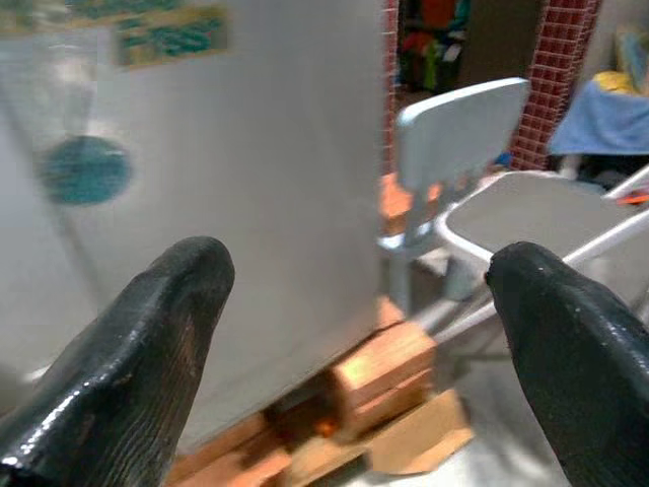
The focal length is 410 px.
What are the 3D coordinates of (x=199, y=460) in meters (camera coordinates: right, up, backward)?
(-0.229, -0.400, -0.738)

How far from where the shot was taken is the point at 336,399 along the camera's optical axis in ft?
2.735

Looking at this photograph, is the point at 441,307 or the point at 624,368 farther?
the point at 441,307

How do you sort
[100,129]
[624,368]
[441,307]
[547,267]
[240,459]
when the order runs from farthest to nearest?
[441,307], [240,459], [100,129], [547,267], [624,368]

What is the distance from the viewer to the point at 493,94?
2.588 ft

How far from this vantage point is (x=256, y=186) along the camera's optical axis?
496mm

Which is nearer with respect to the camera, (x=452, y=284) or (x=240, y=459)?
(x=240, y=459)

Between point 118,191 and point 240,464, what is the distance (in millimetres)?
590

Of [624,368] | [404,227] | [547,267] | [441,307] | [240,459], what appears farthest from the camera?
[441,307]

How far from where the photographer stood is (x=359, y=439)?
0.824 meters

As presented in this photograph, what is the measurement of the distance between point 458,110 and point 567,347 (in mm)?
758

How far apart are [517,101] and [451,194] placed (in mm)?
230

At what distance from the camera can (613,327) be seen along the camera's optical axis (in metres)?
0.065

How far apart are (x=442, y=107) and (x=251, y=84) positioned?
1.344 ft

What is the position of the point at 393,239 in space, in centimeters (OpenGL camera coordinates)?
(15.6, 0.0, -92.7)

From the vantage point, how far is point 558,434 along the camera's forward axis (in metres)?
0.075

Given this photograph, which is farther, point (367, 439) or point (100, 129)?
point (367, 439)

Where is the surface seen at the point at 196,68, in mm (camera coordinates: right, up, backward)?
(-125, 166, -394)

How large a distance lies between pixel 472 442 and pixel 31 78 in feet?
2.991

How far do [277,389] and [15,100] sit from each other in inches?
21.61

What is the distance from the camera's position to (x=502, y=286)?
3.77 inches

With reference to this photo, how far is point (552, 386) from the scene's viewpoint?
0.251 feet

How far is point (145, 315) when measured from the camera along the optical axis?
65 mm
